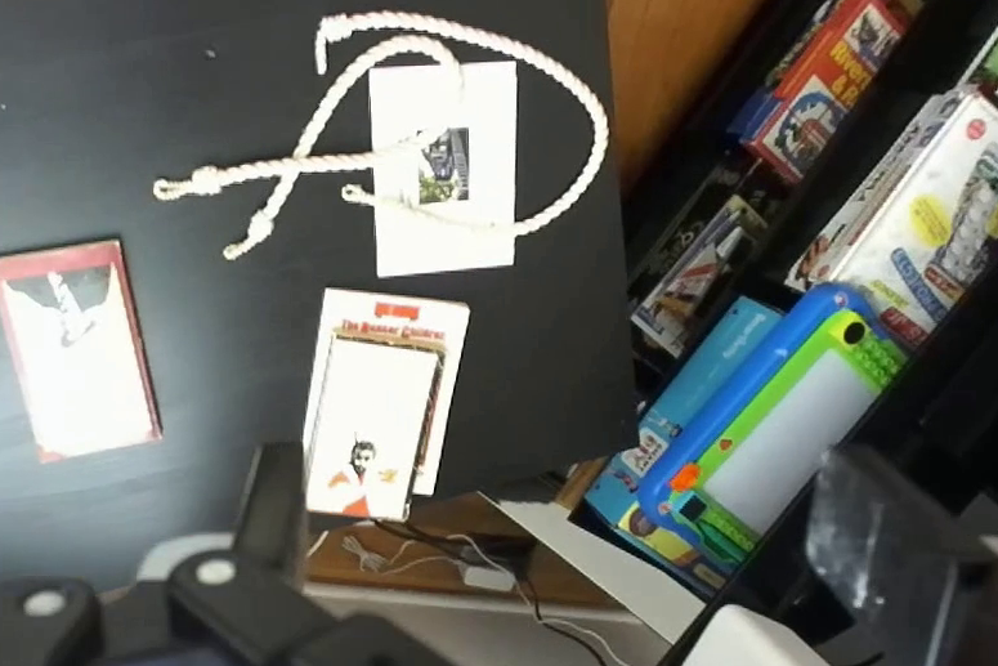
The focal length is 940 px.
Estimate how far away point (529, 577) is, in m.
1.527
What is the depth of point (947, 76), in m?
1.053
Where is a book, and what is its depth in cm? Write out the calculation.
Pixel: (61, 287)
Opposite edges: (51, 250), (95, 451)
Apparent size = sqrt((95 - 51)**2 + (451 - 250)**2) = 206 px
Real size ~ 18.5 cm
Depth = focal length * real size / apparent size = 940 * 18.5 / 206 = 84.4 cm
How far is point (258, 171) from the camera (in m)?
0.793
